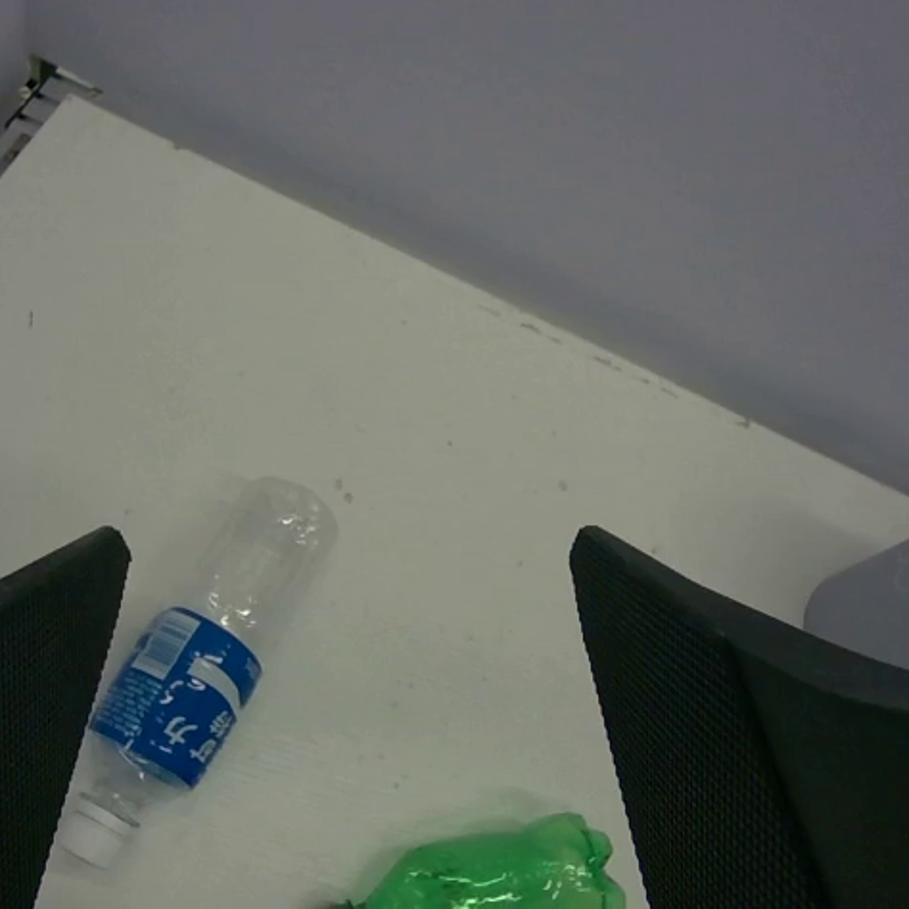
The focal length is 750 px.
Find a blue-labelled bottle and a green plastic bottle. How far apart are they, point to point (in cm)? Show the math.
Blue-labelled bottle: at (173, 702), depth ≈ 35.0 cm
Green plastic bottle: at (545, 865), depth ≈ 39.0 cm
Gap across the image ≈ 20.9 cm
Depth gap = 39.0 - 35.0 = 4.0 cm
Distance = √(gap across the image² + depth gap²) = √(20.9² + 4.0²) = 21.3 cm
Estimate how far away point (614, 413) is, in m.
0.639
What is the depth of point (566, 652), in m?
0.514
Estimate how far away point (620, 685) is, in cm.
11.7
